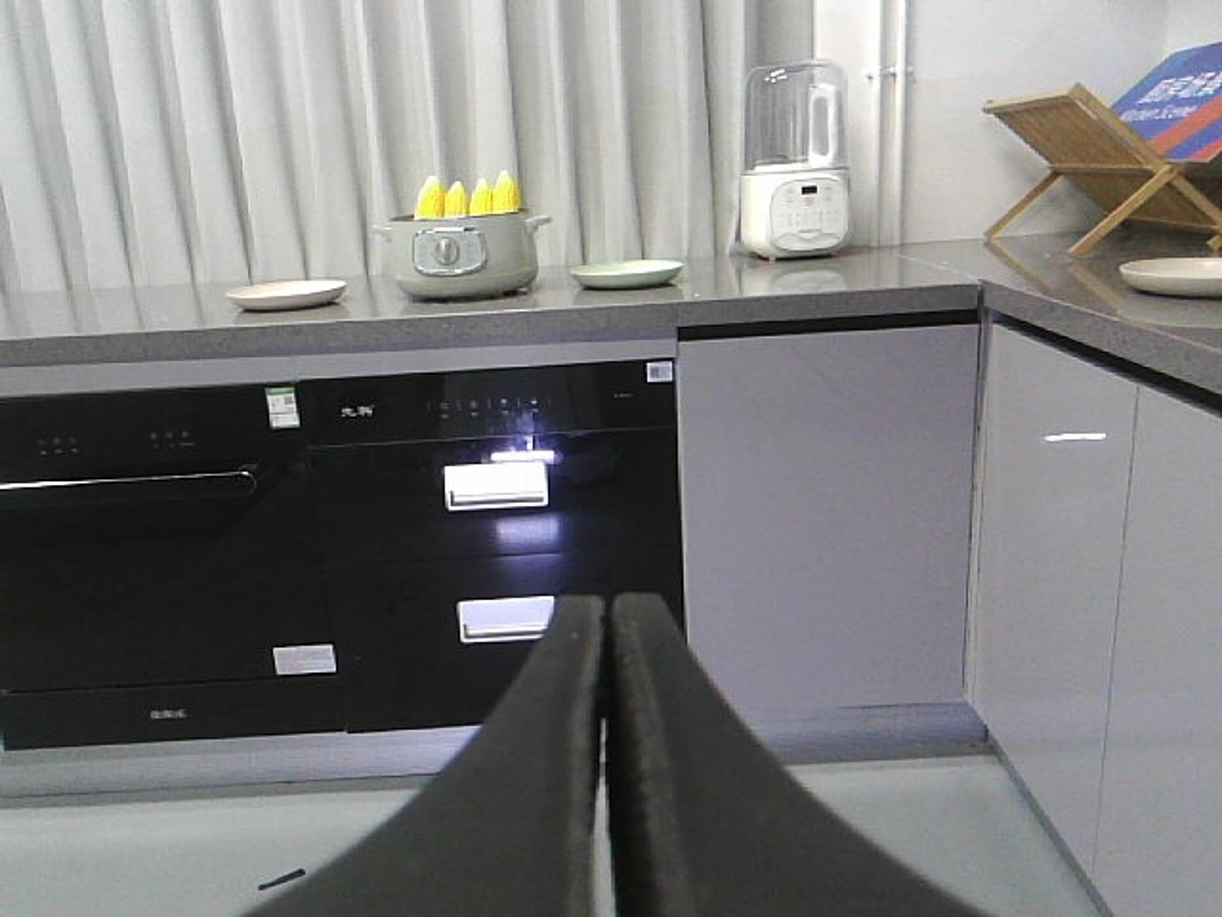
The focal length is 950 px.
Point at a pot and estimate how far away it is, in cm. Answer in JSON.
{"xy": [459, 256], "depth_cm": 150.7}
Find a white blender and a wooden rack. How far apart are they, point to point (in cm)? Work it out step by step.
White blender: pixel (795, 165), depth ≈ 181.5 cm
Wooden rack: pixel (1108, 165), depth ≈ 165.7 cm
Offset across the image ≈ 50.7 cm
Depth offset = 181.5 - 165.7 = 15.8 cm
Distance = √(offset across the image² + depth offset²) = √(50.7² + 15.8²) = 53.1 cm
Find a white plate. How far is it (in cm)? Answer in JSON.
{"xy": [1173, 277], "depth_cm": 115.7}
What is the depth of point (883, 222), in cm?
200.6
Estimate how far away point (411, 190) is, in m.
2.02
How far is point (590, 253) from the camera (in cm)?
204.9
